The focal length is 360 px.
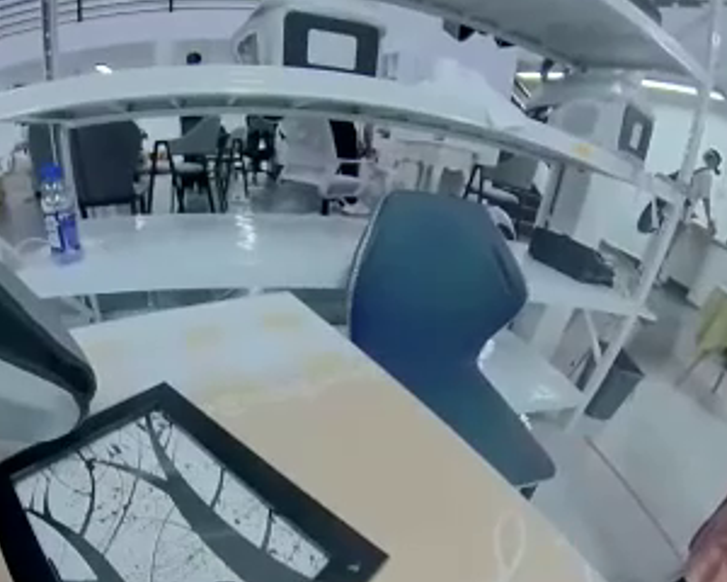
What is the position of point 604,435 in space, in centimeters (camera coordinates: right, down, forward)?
(122.9, 61.9, 164.7)

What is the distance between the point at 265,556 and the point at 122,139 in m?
1.694

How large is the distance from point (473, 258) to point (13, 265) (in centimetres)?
104.5

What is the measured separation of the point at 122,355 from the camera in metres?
0.227

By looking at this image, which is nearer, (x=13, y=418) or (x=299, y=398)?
(x=13, y=418)

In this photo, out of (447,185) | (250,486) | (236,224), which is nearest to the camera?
(250,486)

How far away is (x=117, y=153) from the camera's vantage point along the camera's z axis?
1.311m

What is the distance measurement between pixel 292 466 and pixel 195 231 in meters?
1.008

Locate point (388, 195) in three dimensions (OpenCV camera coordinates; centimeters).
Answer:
(5.8, -21.0, 84.6)

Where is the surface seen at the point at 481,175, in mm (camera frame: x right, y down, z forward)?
(979, -969, 3207)

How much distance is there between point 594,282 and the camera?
4.431ft

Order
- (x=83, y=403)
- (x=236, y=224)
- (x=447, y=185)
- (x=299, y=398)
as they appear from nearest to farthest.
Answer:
(x=83, y=403), (x=299, y=398), (x=236, y=224), (x=447, y=185)

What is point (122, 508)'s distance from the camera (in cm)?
11.4

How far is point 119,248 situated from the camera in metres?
0.812

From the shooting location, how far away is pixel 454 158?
384.1 cm

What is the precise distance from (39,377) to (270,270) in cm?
72.9

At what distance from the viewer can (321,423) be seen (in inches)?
7.91

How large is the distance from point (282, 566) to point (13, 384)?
0.127 m

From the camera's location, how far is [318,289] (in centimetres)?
89.8

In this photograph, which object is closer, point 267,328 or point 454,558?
point 454,558

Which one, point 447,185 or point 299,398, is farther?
point 447,185

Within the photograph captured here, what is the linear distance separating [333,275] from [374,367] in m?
0.625

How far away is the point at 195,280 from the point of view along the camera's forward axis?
2.460 feet
